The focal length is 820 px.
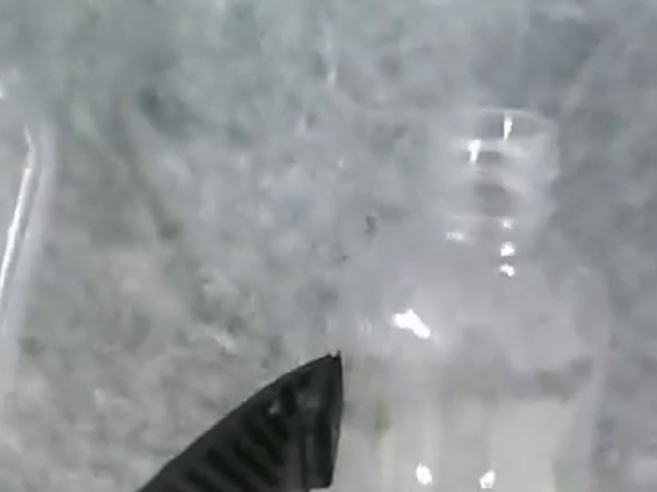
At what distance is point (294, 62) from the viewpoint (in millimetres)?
134

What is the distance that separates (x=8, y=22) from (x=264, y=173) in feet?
0.149

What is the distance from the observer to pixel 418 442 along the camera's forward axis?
0.470 ft

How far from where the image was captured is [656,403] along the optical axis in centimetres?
14.8

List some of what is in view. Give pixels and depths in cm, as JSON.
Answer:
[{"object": "open-necked bottle", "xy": [476, 347], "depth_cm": 13.6}]

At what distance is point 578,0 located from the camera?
0.408ft

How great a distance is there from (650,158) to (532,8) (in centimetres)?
3.2

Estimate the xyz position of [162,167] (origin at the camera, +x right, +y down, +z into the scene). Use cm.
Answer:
(-2.8, -1.3, 14.4)

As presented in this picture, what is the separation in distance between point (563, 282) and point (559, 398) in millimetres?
23

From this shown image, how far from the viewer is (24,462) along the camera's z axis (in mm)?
172

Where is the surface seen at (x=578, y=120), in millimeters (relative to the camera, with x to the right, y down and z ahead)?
(41, -21, 131)

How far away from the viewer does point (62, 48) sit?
13.8 centimetres

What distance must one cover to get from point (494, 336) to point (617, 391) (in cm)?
3.1

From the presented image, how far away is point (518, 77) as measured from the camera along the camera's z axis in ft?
0.425

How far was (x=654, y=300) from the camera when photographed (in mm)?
141
